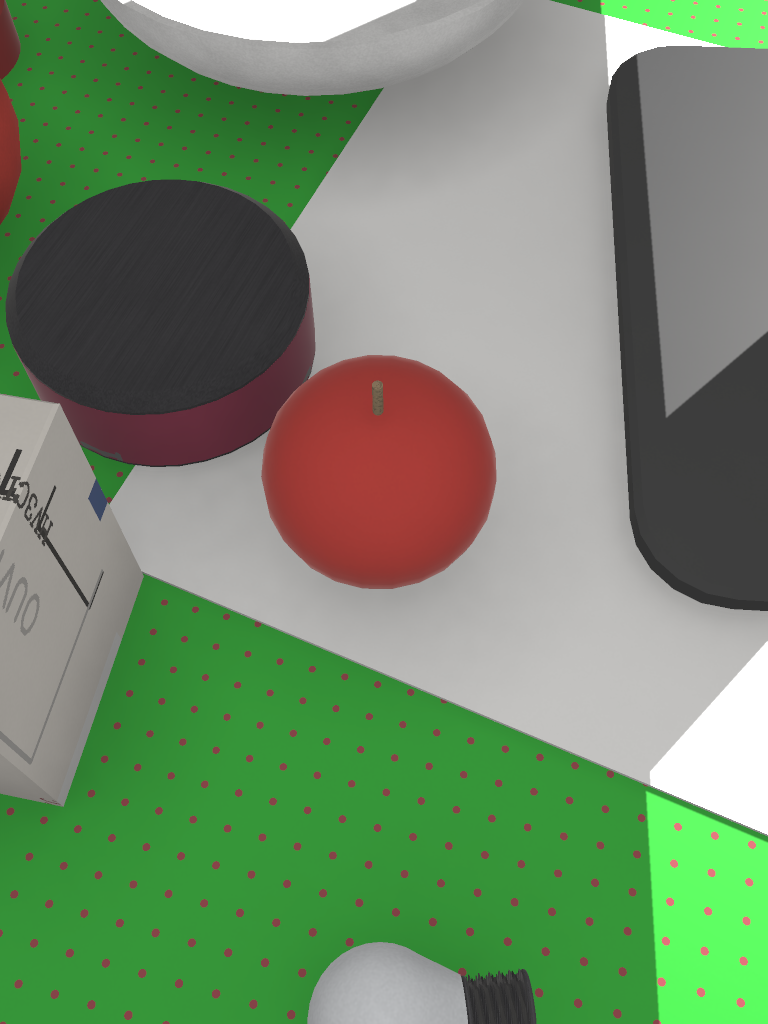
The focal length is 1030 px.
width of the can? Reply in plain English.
To fit around the can, the fingers should spread 3.3in.
